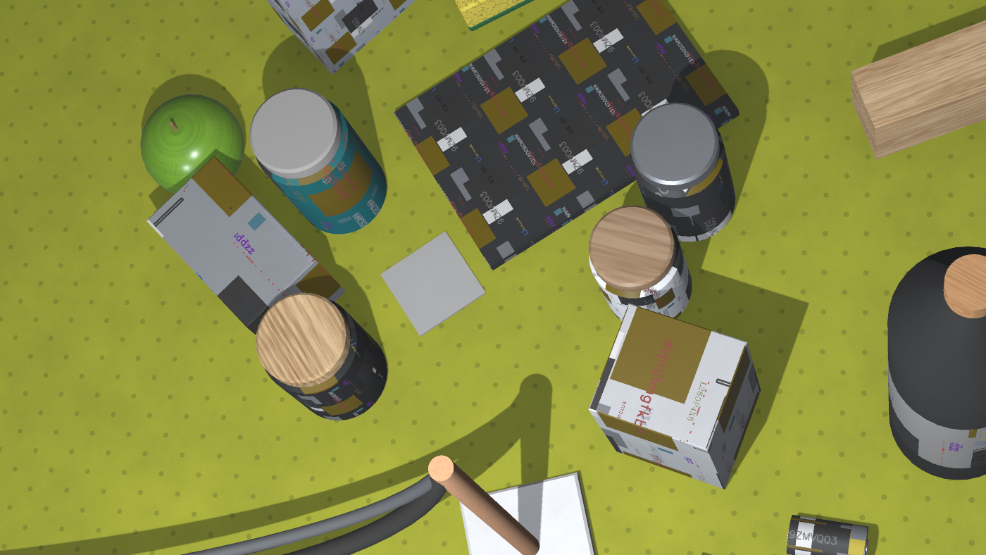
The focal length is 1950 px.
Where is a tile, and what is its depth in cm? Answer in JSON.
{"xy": [432, 284], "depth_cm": 139.0}
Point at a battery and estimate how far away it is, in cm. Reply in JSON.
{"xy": [825, 537], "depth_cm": 126.1}
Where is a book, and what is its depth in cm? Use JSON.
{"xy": [555, 117], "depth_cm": 140.0}
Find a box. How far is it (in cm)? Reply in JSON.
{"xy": [677, 395], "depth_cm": 120.0}
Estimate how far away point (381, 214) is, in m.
1.415
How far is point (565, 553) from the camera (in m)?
1.302
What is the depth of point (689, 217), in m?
1.308
